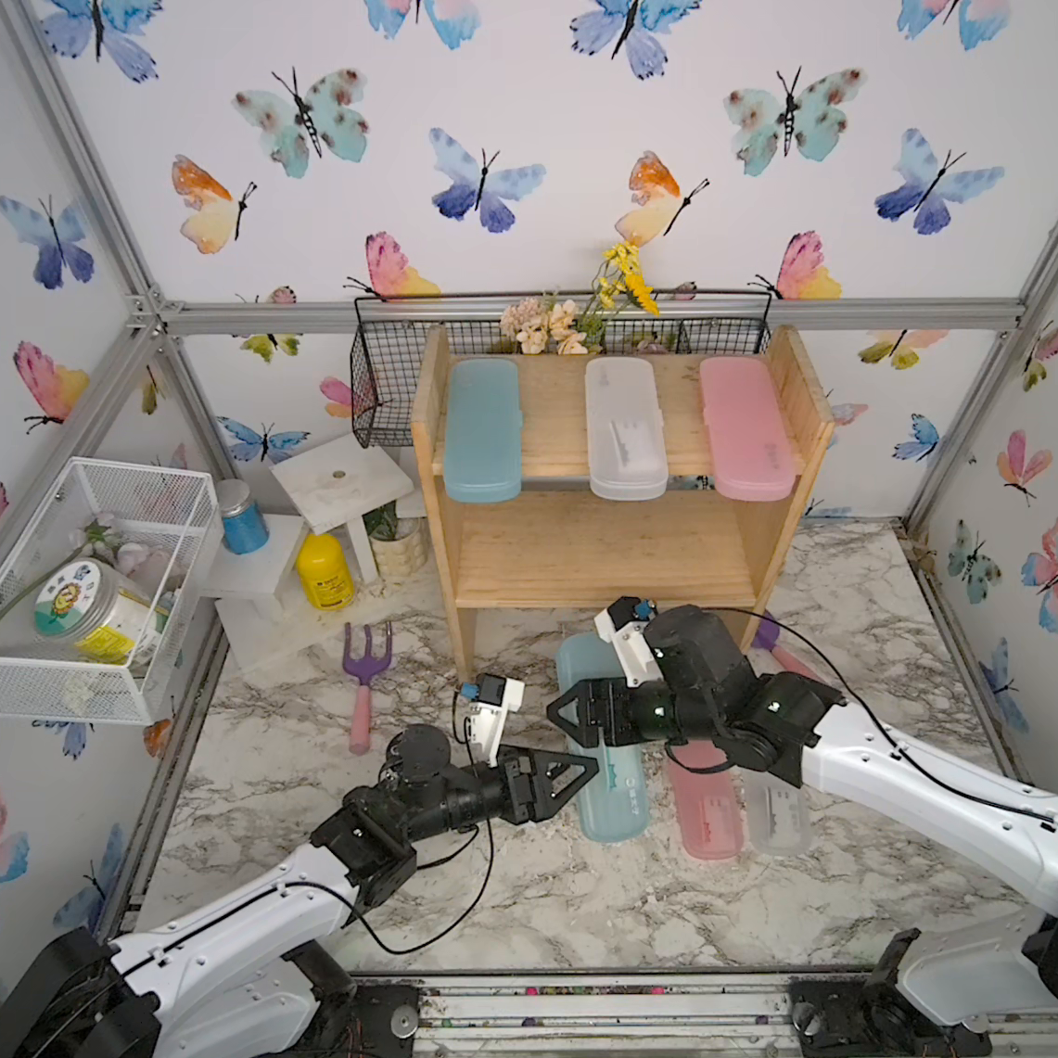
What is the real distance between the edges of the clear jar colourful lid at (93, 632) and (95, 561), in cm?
7.0
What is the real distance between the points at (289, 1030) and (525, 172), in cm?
94.8
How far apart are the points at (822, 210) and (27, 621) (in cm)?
99.6
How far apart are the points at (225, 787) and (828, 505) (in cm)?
107.1
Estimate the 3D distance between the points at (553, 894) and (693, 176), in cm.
88.8
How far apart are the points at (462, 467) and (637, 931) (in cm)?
56.7
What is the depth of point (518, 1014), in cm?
76.8
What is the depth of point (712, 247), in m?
0.92
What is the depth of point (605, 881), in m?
0.85
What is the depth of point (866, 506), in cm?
125.8
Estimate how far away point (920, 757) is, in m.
0.50
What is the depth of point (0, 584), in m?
0.64
